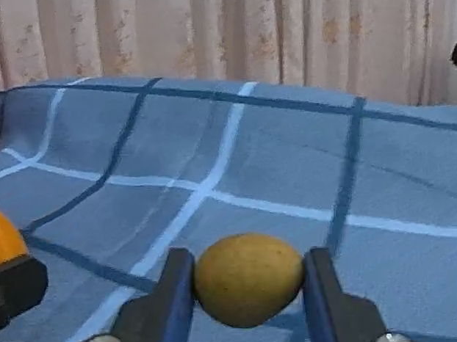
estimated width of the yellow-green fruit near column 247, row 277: 0.028 meters
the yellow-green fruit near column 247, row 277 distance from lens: 0.108 meters
